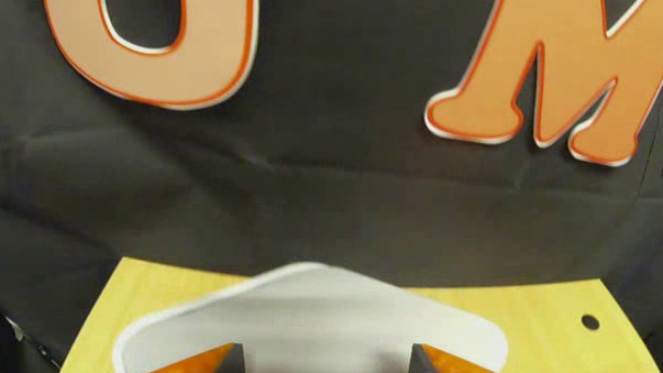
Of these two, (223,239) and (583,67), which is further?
(223,239)

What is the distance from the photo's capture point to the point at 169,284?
60.9cm

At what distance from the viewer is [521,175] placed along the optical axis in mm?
429

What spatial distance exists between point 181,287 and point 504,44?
678 millimetres

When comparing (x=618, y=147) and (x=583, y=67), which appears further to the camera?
(x=618, y=147)

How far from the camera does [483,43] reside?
0.31 m

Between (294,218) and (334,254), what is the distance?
0.10 metres

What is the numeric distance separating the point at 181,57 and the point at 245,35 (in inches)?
2.84

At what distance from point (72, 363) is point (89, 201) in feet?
1.06

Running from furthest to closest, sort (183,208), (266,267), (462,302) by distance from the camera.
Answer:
(462,302)
(266,267)
(183,208)

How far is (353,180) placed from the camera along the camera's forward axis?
42.6cm

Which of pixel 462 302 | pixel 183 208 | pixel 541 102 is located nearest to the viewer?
pixel 541 102

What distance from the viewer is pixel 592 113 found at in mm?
357

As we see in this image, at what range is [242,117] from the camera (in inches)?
14.43

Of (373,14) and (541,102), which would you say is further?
(541,102)

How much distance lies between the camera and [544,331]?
0.59 m

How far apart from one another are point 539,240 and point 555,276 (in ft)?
0.64

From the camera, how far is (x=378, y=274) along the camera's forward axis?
1.857 feet

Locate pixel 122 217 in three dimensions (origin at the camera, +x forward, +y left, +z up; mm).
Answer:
(466, 317, -54)

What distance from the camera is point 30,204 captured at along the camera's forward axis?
0.40m

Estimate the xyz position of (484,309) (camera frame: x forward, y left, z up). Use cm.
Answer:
(64.3, -31.9, -29.1)

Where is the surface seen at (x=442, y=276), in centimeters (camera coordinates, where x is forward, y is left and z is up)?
(58.5, -19.8, -18.2)

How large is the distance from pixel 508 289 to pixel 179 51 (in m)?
0.80
